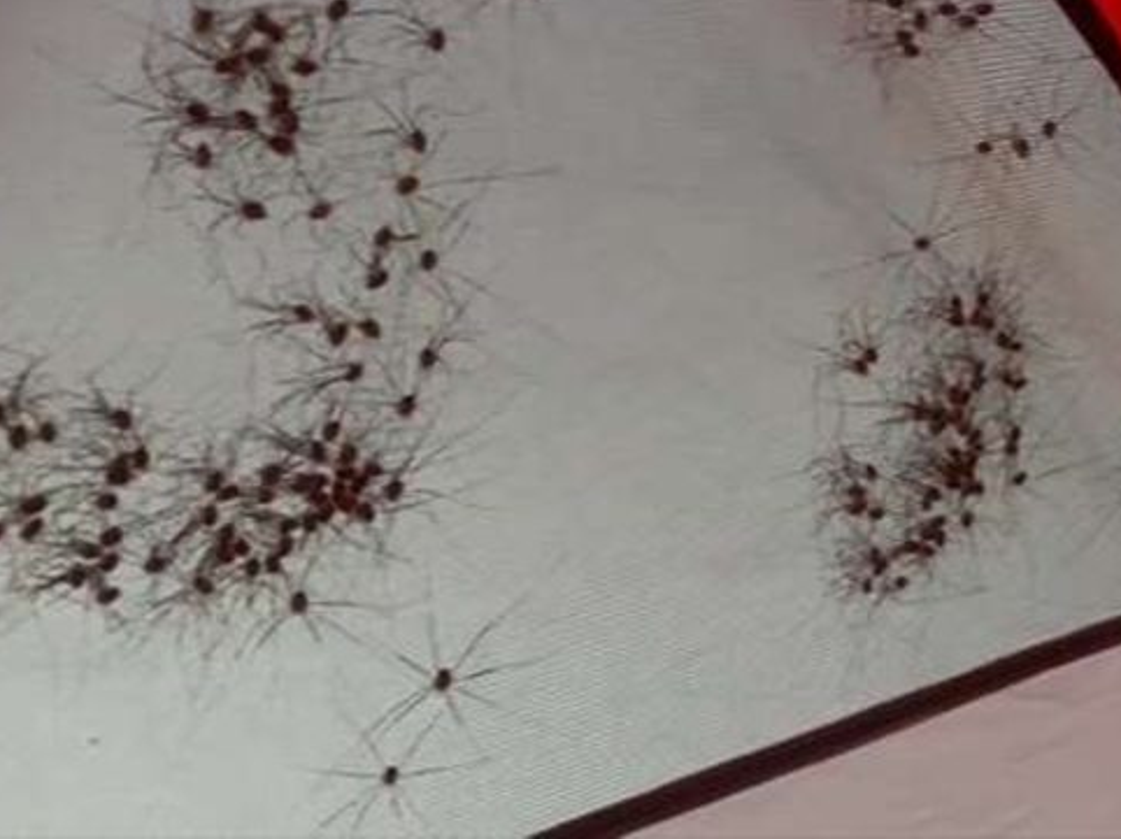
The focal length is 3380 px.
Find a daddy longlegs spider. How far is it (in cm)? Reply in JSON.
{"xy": [450, 677], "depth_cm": 102.5}
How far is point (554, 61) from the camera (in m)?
0.966
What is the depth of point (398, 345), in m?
0.980
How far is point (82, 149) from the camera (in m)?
0.916
